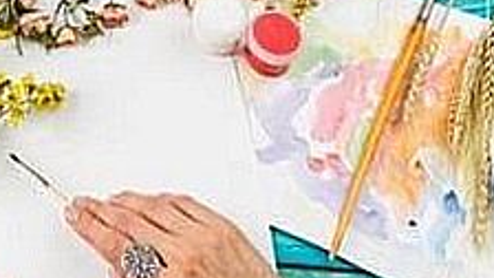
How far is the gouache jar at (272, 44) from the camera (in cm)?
141.5
